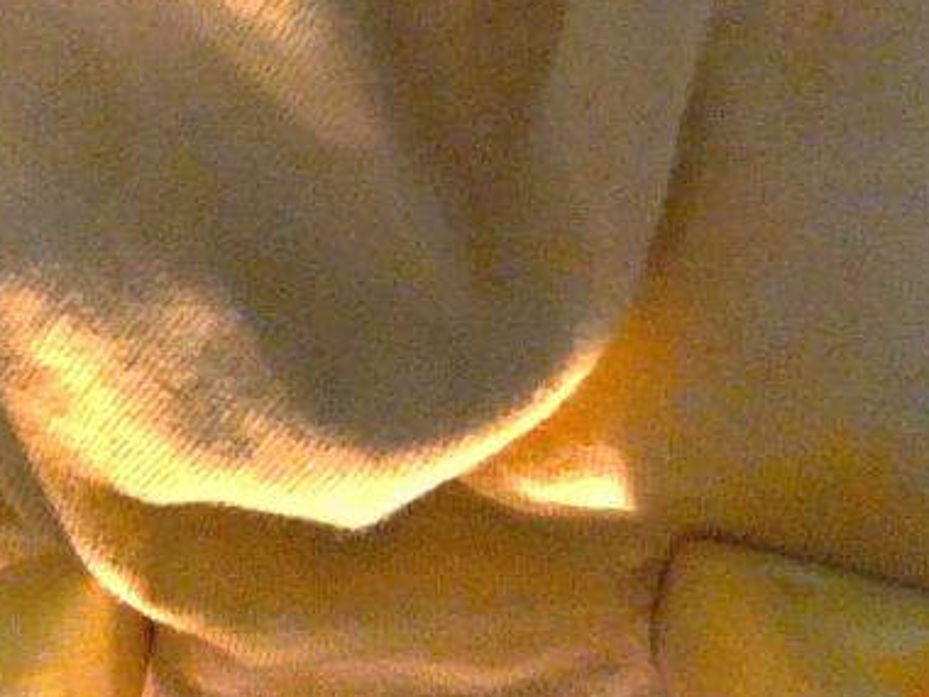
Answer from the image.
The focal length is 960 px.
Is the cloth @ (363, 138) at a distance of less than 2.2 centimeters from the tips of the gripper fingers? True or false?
false

